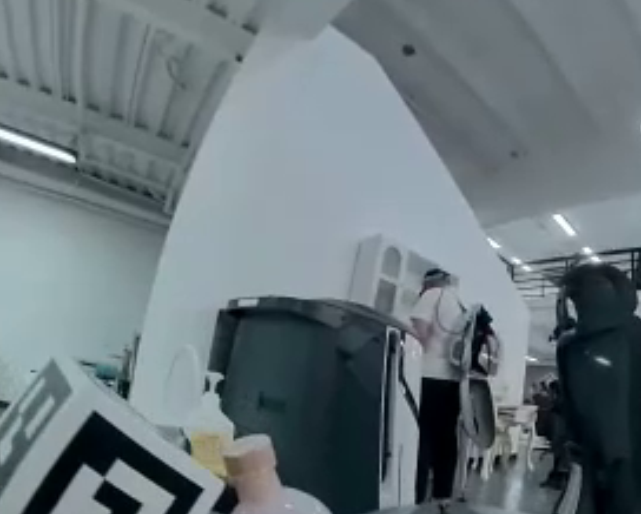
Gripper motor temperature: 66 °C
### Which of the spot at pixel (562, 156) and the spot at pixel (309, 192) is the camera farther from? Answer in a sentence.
The more distant is the spot at pixel (562, 156).

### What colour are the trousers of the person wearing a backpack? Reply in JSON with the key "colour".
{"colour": "black"}

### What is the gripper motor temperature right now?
66 °C

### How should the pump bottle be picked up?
Grip its body gently, avoiding the pump.

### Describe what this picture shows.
A tilted view of a large indoor space with white walls, showing a box with a black-and-white marker pattern and bottles in the foreground, a large dark bin-like object behind them, and a person with a backpack standing further back.

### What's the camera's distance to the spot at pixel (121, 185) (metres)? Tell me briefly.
Approximately 4.47m.

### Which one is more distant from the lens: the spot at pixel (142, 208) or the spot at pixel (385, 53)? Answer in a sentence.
I think the spot at pixel (385, 53).

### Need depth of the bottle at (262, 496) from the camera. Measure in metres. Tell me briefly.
0.18m from the camera.

